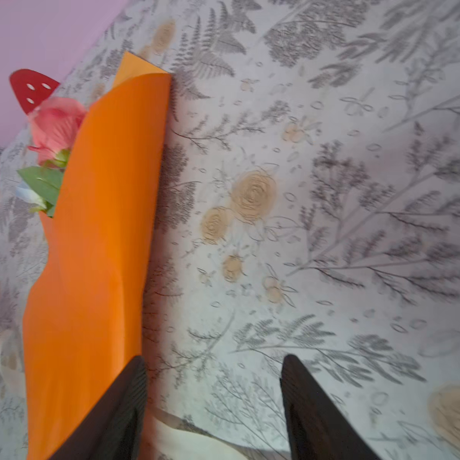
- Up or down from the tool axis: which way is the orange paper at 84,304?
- Down
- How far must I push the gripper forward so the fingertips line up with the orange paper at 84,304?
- 12.4 centimeters
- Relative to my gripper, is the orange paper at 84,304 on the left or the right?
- Left
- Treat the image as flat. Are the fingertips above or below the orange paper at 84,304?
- Below
